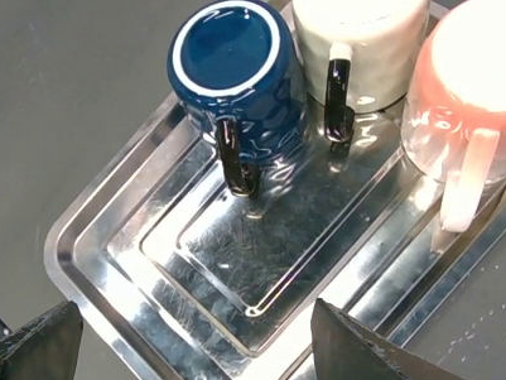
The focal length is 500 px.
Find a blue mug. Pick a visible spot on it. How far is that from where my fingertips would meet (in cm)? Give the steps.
Where the fingertips would meet: pixel (195, 313), depth ≈ 14.9 cm
Blue mug: pixel (231, 65), depth ≈ 31.1 cm
Ahead = object depth − fingertip depth = 31.1 − 14.9 = 16.2 cm
Right of the fingertips ≈ 1.9 cm
Down from the fingertips ≈ -13.5 cm
Distance = √(ahead² + right² + down²) = √(16.2² + 1.9² + (-13.5)²) = 21.2 cm
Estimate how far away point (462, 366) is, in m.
0.309
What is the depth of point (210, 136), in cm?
34.3
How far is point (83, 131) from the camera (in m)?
0.435
